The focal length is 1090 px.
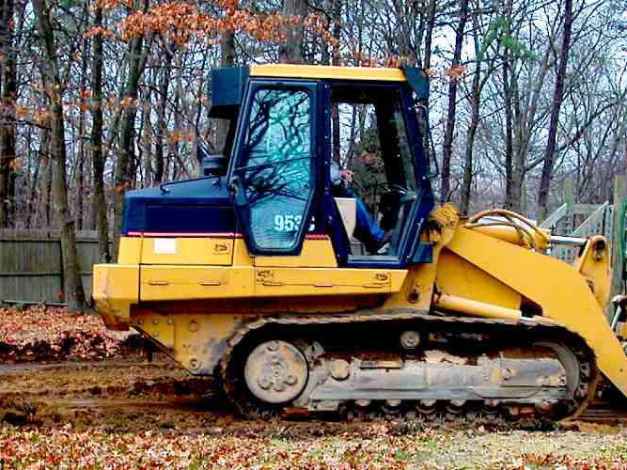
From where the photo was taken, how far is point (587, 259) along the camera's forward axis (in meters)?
9.22

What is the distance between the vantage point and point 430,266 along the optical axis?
8.76 metres

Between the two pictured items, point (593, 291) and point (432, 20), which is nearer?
point (593, 291)

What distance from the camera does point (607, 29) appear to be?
32.7 meters

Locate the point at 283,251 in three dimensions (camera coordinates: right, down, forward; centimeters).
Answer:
(-23, 13, 833)

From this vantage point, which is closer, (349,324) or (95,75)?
(349,324)

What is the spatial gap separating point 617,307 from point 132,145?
18.0 meters

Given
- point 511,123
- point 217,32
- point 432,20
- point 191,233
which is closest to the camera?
point 191,233

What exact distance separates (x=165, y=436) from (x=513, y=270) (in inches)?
120

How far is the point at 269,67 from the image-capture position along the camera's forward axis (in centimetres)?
841

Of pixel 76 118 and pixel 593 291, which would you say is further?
pixel 76 118

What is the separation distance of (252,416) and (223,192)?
1.79 metres

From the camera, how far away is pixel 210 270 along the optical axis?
825cm

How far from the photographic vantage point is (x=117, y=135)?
23.4 meters

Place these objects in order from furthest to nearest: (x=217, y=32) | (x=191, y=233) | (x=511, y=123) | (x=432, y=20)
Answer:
(x=511, y=123) > (x=432, y=20) > (x=217, y=32) > (x=191, y=233)

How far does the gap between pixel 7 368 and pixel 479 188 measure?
39417mm

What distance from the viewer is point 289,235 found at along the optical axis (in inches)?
329

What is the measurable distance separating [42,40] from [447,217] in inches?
548

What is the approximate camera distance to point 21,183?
134 ft

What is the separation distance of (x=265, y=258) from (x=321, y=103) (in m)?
1.26

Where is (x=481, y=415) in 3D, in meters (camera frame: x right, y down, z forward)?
(1.32, 1.43, 8.82)

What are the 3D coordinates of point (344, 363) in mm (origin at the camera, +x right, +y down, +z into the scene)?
(238, 1007, 8615)

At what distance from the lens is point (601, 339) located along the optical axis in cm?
879
